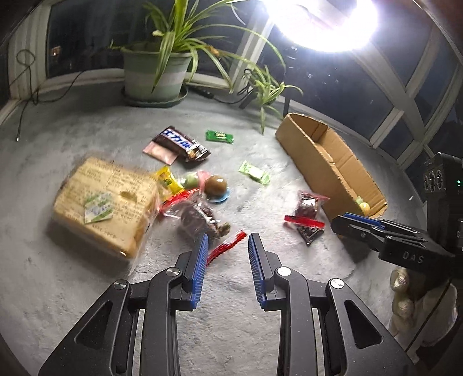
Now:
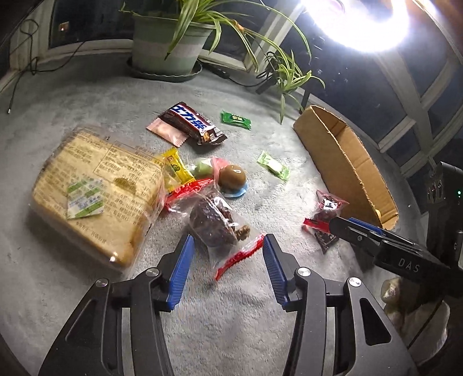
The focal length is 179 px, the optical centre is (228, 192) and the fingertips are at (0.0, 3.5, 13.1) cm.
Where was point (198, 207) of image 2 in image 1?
[185, 210]
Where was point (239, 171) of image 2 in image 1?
[221, 180]
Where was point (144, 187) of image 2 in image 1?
[143, 196]
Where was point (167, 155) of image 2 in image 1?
[161, 172]
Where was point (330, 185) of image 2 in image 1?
[313, 184]
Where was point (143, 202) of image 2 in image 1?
[143, 207]
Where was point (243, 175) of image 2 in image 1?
[225, 183]
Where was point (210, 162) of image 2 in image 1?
[196, 175]
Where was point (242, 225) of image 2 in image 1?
[223, 222]
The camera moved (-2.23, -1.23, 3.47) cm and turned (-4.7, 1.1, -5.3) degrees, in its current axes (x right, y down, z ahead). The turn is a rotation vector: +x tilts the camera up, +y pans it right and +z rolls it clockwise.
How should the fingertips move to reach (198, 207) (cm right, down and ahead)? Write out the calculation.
Same point in image 1: (185, 210)
Lens distortion: small
Without the rotation = (185, 210) rotated by (4.7, -1.1, 5.3) degrees = (181, 191)
Shift in x = 181 - 198 = -17 px
Pixels from centre = 181 - 228 = -47 px
Depth = (focal length * move right - pixels from centre * move ahead) / shift = (179 * (-2.23) - (-47) * 3.47) / (-17) = (-399.17 - (-163.09)) / (-17) = -236.08 / (-17) = 13.9 cm
Right of the camera = (x - centre x) * depth / focal length = (198 - 228) * 13.9 / 179 = -2.3 cm
Down from the camera = (y - centre y) * depth / focal length = (207 - 192) * 13.9 / 179 = 1.2 cm
From the fingertips = (right, down, depth) - fingertips = (-2.3, 1.2, 13.9) - (0.0, 3.5, 13.1) = (-2.3, -2.3, 0.8) cm
Between the fingers? no
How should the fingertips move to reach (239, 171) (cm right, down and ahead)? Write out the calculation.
Same point in image 1: (221, 180)
Lens distortion: small
Without the rotation = (221, 180) rotated by (4.7, -1.1, 5.3) degrees = (219, 164)
Shift in x = 219 - 239 = -20 px
Pixels from centre = 219 - 228 = -9 px
Depth = (focal length * move right - pixels from centre * move ahead) / shift = (179 * (-2.23) - (-9) * 3.47) / (-20) = (-399.17 - (-31.23)) / (-20) = -367.94 / (-20) = 18.4 cm
Right of the camera = (x - centre x) * depth / focal length = (239 - 228) * 18.4 / 179 = 1.1 cm
Down from the camera = (y - centre y) * depth / focal length = (171 - 192) * 18.4 / 179 = -2.2 cm
From the fingertips = (right, down, depth) - fingertips = (1.1, -2.2, 18.4) - (0.0, 3.5, 13.1) = (1.1, -5.7, 5.3) cm
Between the fingers? no
